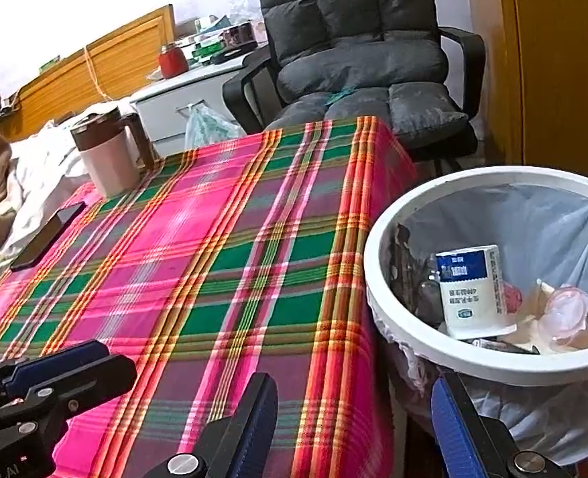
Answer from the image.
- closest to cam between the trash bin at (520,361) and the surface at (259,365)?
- The trash bin at (520,361)
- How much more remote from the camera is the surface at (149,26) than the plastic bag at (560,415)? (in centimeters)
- 119.3 cm
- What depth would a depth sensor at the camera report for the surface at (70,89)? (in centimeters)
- 164.7 cm
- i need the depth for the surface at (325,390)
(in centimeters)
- 22.6 cm
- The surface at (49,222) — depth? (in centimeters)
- 64.1 cm
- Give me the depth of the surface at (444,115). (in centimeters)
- 66.0 cm
